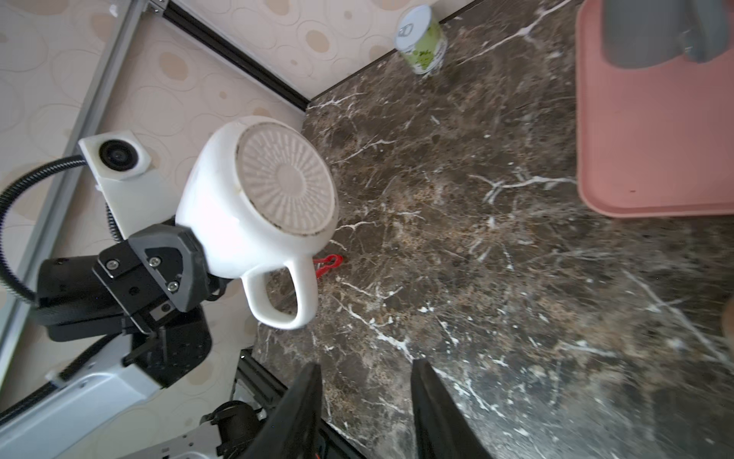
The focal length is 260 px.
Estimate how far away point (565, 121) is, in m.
0.307
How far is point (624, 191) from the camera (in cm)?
25.4
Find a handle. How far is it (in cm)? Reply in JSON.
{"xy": [299, 266], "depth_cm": 15.9}
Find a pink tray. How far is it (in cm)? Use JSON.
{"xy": [656, 117], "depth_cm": 25.1}
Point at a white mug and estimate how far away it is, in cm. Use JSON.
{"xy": [258, 207], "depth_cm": 14.4}
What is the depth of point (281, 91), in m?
0.777
